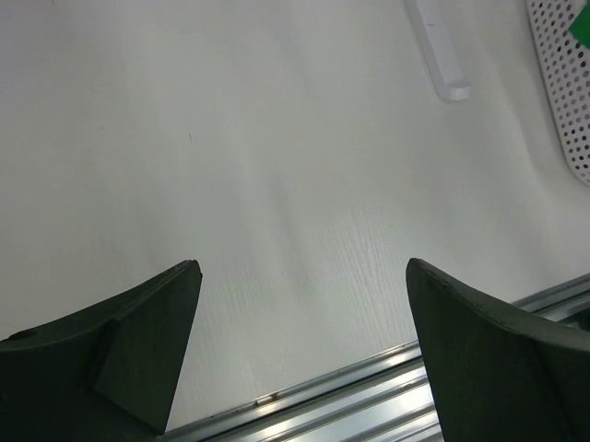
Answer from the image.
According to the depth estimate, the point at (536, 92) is 18in from the camera.
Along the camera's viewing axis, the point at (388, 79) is 17in out.
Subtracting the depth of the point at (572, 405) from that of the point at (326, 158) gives 13in.
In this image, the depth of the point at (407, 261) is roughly 16in.
